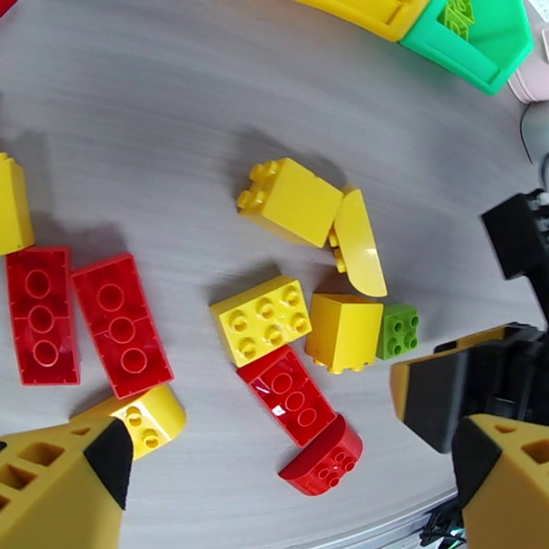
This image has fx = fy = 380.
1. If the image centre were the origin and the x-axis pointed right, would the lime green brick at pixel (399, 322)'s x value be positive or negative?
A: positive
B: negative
A
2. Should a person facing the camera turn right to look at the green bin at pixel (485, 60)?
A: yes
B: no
B
